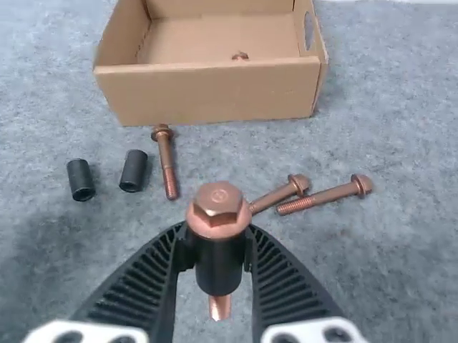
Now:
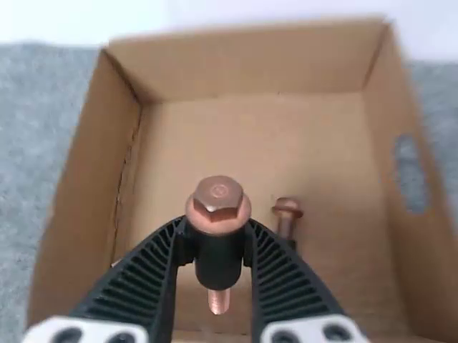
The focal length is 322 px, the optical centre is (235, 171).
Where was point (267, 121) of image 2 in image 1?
[233, 30]
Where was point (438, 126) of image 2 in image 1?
[338, 33]
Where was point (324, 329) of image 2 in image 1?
on the gripper
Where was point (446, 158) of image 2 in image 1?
[341, 47]
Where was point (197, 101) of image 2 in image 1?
[188, 19]
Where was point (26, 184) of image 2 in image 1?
[72, 60]
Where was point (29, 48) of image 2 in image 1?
out of view
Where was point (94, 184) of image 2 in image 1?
[123, 43]
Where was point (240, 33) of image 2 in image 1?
out of view
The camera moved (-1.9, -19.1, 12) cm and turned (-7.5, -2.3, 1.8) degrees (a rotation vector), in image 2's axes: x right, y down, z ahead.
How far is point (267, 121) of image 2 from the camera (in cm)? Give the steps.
In image 1: (233, 30)
Lens distortion: small
Corrected for the turn = (233, 30) rotated by (7.5, 2.3, -1.8) degrees = (241, -24)
Parallax in y = -24 − 121 = -145 px
Pixels from centre = -24 − 171 = -195 px
Depth = (focal length × move down − pixels from centre × move ahead) / parallax = (322 × (-19.1) − (-195) × 12) / (-145) = (-6150.2 − (-2340)) / (-145) = -3810.2 / (-145) = 26.3 cm
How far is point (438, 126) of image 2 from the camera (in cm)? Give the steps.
In image 1: (338, 33)
Lens distortion: small
Corrected for the turn = (338, 33) rotated by (7.5, 2.3, -1.8) degrees = (355, -26)
Parallax in y = -26 − 126 = -152 px
Pixels from centre = -26 − 171 = -197 px
Depth = (focal length × move down − pixels from centre × move ahead) / parallax = (322 × (-19.1) − (-197) × 12) / (-152) = (-6150.2 − (-2364)) / (-152) = -3786.2 / (-152) = 24.9 cm
